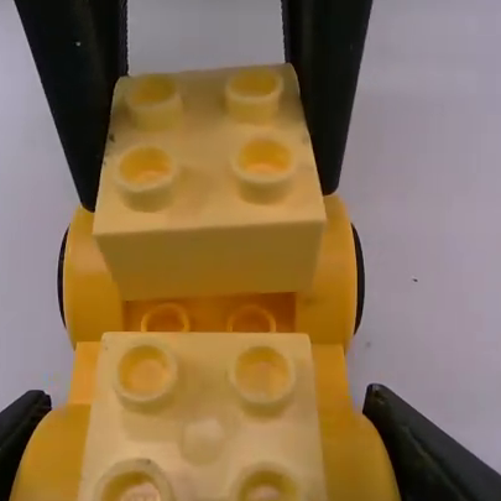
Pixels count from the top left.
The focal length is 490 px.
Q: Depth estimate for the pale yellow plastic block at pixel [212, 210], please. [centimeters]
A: About 6.9cm.
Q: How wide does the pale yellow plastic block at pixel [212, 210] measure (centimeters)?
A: It measures about 3.2cm.
